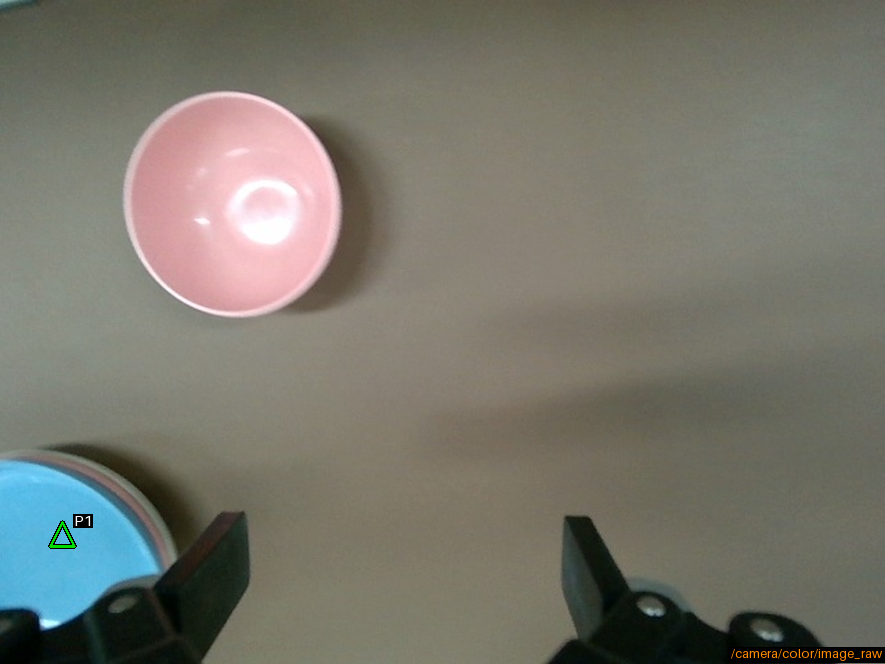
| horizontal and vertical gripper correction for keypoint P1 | 28.3 cm to the left, 12.3 cm down |
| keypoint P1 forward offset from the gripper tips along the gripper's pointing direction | 23.6 cm |
